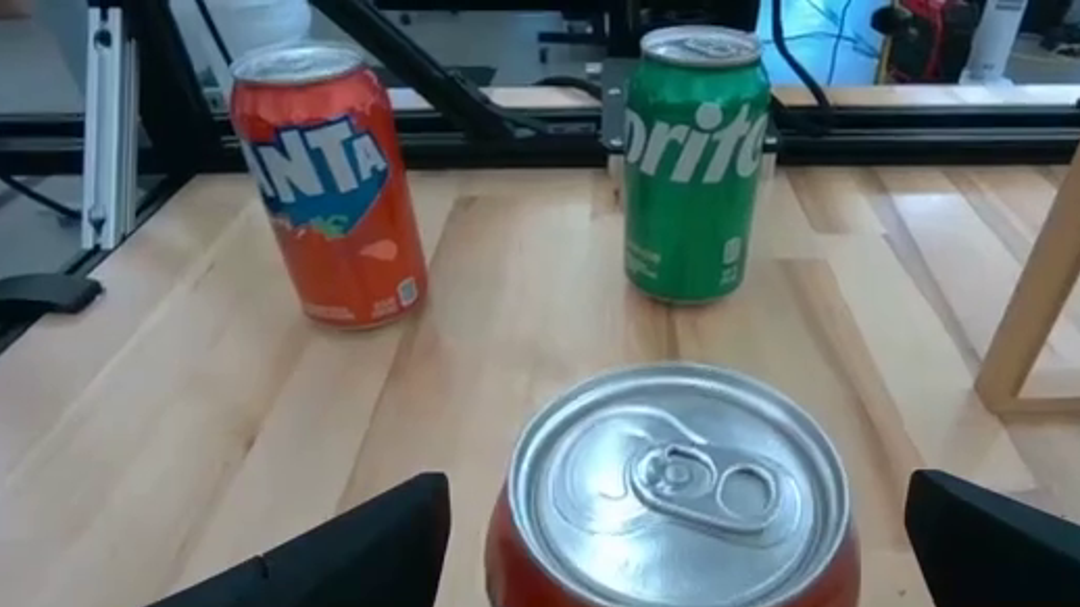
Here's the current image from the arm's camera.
<question>Sorting the red can at pixel (309, 107) and the green can at pixel (699, 86) by pixel x in descending order, which comes first, the green can at pixel (699, 86) or the red can at pixel (309, 107)?</question>
<answer>the green can</answer>
<question>Suppose the red can at pixel (309, 107) gets bumped leftward in the photo. Does that move it toward the centre?</question>
<answer>no</answer>
